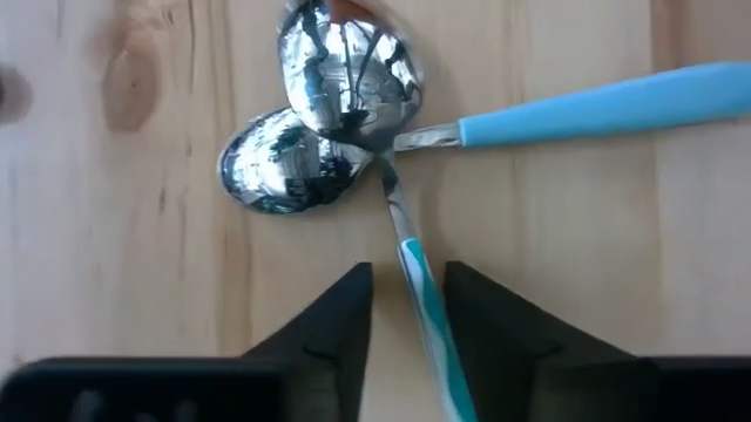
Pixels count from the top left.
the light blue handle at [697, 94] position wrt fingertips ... Right 70 millimetres, then up 51 millimetres, then forward 3 millimetres.
